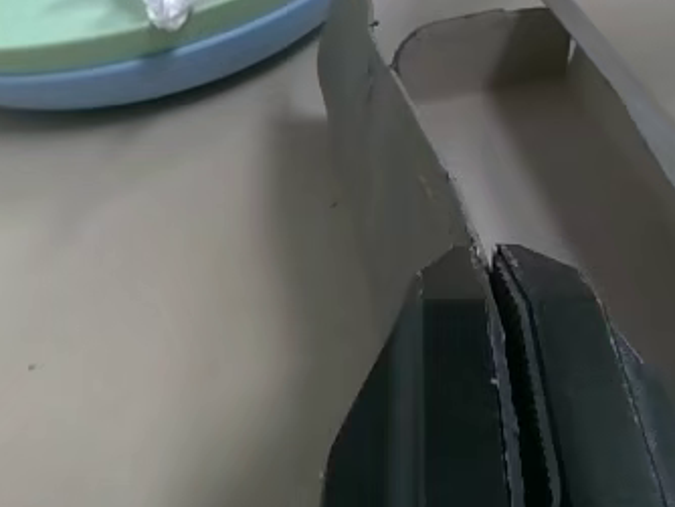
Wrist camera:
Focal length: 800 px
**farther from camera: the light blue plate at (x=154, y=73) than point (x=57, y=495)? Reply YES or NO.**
YES

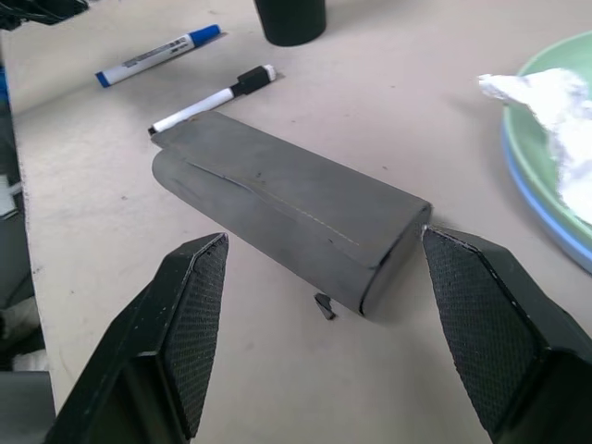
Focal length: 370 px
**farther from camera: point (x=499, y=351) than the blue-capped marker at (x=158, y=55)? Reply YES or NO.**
NO

